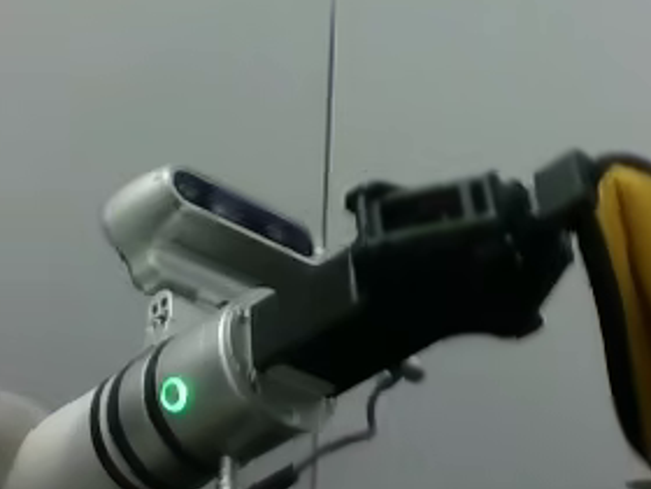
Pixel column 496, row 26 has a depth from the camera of 32.3 inches.
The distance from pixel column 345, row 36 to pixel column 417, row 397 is 8.4 inches.
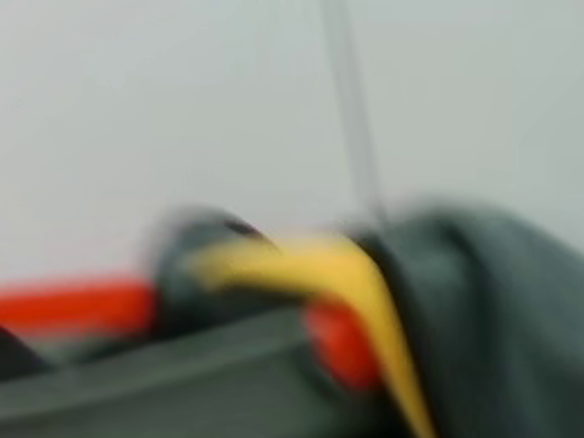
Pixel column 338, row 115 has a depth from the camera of 23.7 inches.
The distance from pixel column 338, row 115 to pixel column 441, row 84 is 2.5 inches.
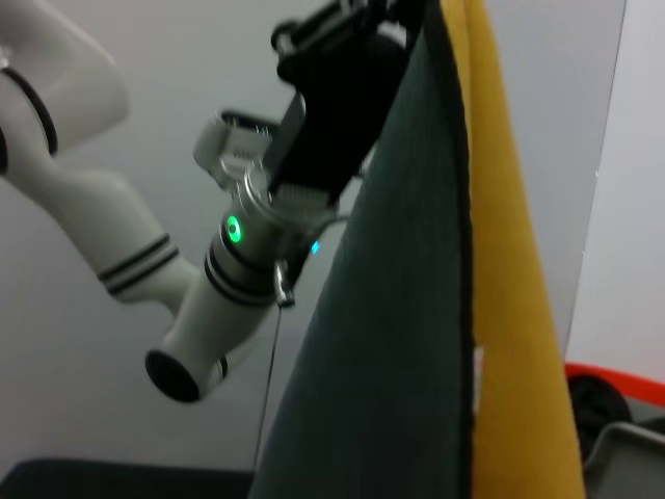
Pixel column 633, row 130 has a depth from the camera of 31.5 inches.
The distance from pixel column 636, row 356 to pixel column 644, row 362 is 0.6 inches.
